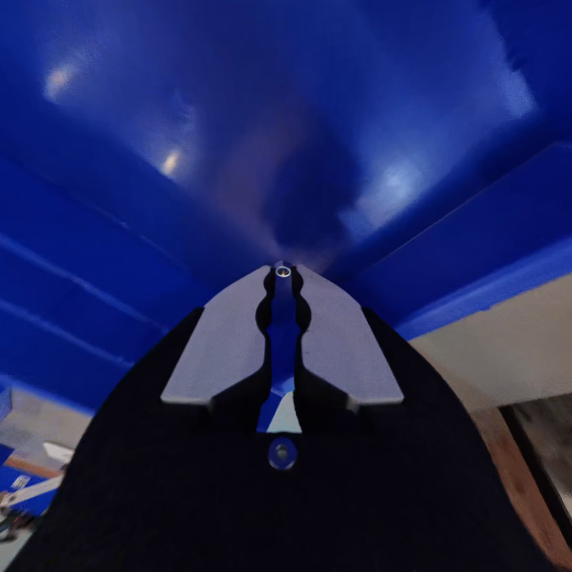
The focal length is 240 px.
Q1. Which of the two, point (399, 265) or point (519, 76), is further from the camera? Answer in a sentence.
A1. Measured from the camera, the farther of point (399, 265) and point (519, 76) is point (399, 265).

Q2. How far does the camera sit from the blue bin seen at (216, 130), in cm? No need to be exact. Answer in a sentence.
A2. Looking through the camera, the blue bin seen at (216, 130) is about 12cm away.

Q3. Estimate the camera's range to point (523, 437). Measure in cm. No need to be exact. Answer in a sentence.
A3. Seen from the camera, point (523, 437) lies at a depth of 122cm.

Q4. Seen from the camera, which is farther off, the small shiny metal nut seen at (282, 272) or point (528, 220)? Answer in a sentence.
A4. Given the small shiny metal nut seen at (282, 272) and point (528, 220), the farther one from the lens is the small shiny metal nut seen at (282, 272).

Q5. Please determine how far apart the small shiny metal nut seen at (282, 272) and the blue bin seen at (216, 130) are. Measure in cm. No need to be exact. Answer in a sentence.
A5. The distance of the small shiny metal nut seen at (282, 272) from the blue bin seen at (216, 130) is about 8cm.

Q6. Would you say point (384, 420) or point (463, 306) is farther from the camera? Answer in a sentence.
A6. Between point (384, 420) and point (463, 306), the one lying at greater depth is point (463, 306).

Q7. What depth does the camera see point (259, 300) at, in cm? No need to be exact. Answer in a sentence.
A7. The distance from the camera to point (259, 300) is 10cm.

